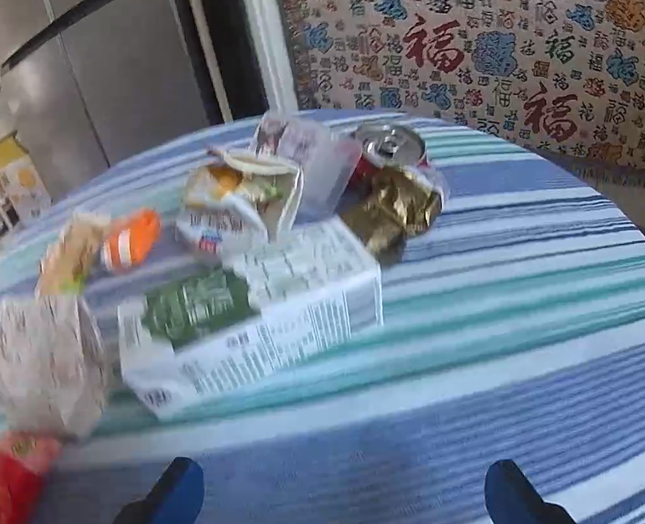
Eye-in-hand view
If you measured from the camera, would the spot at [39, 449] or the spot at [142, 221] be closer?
The spot at [39, 449].
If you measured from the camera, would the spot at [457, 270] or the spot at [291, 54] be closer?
The spot at [457, 270].
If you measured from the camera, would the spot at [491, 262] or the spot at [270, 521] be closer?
The spot at [270, 521].
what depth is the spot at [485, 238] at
22.5 centimetres.
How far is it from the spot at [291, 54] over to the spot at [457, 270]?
73.2 centimetres.
